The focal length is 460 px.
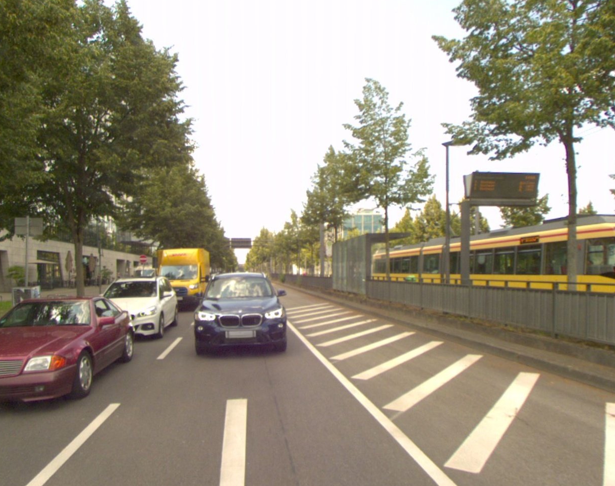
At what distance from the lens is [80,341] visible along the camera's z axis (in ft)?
19.9

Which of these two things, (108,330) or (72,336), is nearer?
(72,336)

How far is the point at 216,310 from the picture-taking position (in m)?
8.64

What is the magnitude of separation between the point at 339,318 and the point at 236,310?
820cm

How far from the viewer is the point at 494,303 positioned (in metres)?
9.83

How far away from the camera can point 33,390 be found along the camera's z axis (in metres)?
4.78

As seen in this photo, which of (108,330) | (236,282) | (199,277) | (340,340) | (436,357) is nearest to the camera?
(108,330)

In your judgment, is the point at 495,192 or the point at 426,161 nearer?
the point at 495,192

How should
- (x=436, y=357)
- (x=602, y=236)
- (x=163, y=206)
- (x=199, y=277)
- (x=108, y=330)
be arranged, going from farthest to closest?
1. (x=163, y=206)
2. (x=199, y=277)
3. (x=602, y=236)
4. (x=436, y=357)
5. (x=108, y=330)

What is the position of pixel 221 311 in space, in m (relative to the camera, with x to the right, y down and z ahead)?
(-1.70, 1.33, 8.71)

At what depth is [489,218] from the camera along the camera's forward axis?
195ft

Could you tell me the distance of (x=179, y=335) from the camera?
12642 millimetres

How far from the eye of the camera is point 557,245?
70.8 feet

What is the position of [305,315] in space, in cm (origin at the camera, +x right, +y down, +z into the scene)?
(-13, 279, 1731)

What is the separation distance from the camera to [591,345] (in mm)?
7052

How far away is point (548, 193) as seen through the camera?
2831 cm

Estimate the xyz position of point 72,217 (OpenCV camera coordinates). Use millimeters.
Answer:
(-8695, -923, 16228)

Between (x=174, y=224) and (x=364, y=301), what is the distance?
18.9m

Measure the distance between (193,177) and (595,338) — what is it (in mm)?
32967

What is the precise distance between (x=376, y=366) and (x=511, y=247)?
15.2 m

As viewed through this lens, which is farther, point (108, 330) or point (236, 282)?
point (236, 282)

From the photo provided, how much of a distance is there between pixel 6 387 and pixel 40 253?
42.5m

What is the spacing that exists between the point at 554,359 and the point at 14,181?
11106 millimetres
